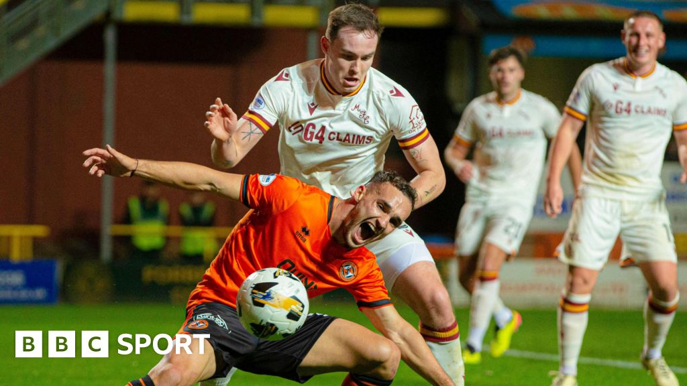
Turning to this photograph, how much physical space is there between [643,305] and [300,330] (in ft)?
62.2

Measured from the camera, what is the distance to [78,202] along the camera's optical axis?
35.7m

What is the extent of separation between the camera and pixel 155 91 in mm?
36062

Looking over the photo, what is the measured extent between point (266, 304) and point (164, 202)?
21.3m

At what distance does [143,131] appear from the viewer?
36062mm

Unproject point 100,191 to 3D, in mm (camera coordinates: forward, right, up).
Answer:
(35812, -4153, 29)

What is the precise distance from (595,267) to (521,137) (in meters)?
4.62

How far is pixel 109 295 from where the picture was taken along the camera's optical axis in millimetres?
27547

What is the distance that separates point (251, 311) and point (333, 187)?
259cm

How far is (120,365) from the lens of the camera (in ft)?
51.4

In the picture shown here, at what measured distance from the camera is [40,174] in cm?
3556

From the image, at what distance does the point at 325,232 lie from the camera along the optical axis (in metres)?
10.1

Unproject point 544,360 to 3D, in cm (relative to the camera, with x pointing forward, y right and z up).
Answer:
(1680, 161, -135)

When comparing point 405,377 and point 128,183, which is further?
point 128,183

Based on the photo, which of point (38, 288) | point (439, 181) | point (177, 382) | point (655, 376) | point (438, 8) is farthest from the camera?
point (438, 8)

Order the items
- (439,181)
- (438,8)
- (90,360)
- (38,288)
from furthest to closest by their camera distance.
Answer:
(438,8)
(38,288)
(90,360)
(439,181)

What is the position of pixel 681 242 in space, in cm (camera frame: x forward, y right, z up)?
(3025, 487, -71)

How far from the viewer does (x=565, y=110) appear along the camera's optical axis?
14203 millimetres

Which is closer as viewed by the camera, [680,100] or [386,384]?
[386,384]

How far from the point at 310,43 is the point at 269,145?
459 centimetres

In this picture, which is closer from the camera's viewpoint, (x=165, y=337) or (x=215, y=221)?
(x=165, y=337)

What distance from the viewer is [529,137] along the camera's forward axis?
59.5ft

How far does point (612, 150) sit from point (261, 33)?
23.6 meters
